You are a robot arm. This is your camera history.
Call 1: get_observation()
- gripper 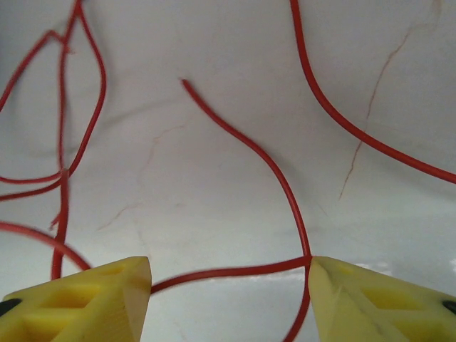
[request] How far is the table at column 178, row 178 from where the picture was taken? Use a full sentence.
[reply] The depth of the table at column 178, row 178 is 0.159m.
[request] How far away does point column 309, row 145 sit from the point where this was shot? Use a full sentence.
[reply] Point column 309, row 145 lies at roughly 0.129m from the camera.
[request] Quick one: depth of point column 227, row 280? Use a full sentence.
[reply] The z-distance from the camera to point column 227, row 280 is 0.160m.
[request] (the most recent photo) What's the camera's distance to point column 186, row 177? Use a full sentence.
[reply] The scene depth at point column 186, row 177 is 0.157m.
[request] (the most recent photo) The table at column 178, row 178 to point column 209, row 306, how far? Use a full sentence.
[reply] A straight line from the table at column 178, row 178 to point column 209, row 306 would be 0.081m long.
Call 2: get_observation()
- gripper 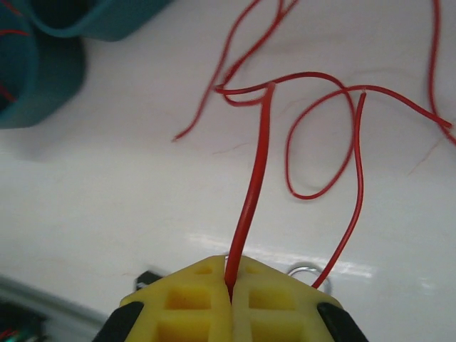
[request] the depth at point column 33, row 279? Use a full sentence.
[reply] The camera sees point column 33, row 279 at a depth of 0.401m.
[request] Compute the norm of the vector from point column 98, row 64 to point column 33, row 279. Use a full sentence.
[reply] Measured point to point, point column 98, row 64 and point column 33, row 279 are 0.323m apart.
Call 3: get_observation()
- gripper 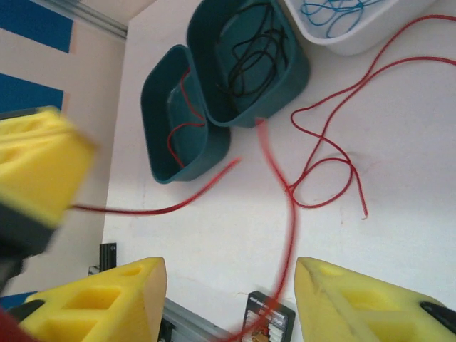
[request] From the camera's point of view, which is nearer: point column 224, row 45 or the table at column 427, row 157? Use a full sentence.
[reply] In this photo, of point column 224, row 45 and the table at column 427, row 157, the one closer to the camera is the table at column 427, row 157.
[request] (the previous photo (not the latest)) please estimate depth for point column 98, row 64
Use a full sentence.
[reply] Point column 98, row 64 is at a depth of 0.300m.
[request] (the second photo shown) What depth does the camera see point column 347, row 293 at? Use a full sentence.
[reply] The range from the camera to point column 347, row 293 is 0.233m.
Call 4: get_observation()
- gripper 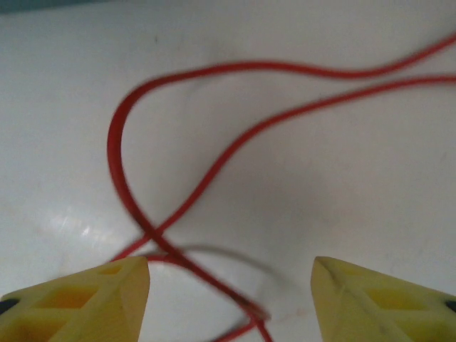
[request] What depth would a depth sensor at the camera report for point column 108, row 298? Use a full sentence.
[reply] The distance between the lens and point column 108, row 298 is 0.066m.
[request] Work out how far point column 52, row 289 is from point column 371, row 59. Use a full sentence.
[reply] The real-world distance between point column 52, row 289 and point column 371, row 59 is approximately 0.121m.
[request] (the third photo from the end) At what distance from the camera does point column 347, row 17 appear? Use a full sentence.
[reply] The distance from the camera to point column 347, row 17 is 0.204m.
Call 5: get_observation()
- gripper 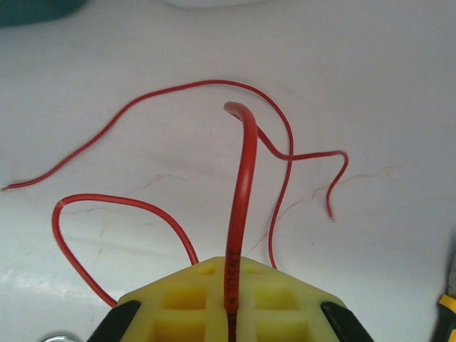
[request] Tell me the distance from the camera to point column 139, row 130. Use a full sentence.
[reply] Seen from the camera, point column 139, row 130 lies at a depth of 0.225m.
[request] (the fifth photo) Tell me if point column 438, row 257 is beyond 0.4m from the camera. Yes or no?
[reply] No.
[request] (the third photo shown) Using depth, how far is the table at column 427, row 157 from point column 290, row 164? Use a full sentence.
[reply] A straight line from the table at column 427, row 157 to point column 290, row 164 would be 0.161m long.
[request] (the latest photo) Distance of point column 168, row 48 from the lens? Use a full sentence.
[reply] The distance between the camera and point column 168, row 48 comes out to 0.225m.
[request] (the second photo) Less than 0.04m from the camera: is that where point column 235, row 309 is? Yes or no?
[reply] No.
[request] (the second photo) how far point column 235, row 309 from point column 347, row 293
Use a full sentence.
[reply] In the real scene, point column 235, row 309 and point column 347, row 293 are separated by 0.211m, point to point.
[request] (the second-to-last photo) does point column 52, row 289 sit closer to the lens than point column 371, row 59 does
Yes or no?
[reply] Yes.
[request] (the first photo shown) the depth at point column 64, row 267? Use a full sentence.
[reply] In camera coordinates, point column 64, row 267 has a depth of 0.213m.
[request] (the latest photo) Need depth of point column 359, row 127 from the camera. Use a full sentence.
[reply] The distance from the camera to point column 359, row 127 is 0.261m.
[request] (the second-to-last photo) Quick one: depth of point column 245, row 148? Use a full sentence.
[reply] Point column 245, row 148 appears at a camera distance of 0.108m.
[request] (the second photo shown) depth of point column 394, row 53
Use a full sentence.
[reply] Point column 394, row 53 is at a depth of 0.196m.
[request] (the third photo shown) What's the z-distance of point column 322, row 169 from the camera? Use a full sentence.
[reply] Point column 322, row 169 is at a depth of 0.360m.
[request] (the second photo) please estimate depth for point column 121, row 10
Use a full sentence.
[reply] Point column 121, row 10 lies at roughly 0.224m from the camera.
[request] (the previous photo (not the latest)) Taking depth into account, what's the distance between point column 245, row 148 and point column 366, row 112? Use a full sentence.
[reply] The direct distance between point column 245, row 148 and point column 366, row 112 works out to 0.046m.
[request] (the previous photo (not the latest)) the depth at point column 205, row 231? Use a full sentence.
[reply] The range from the camera to point column 205, row 231 is 0.116m.
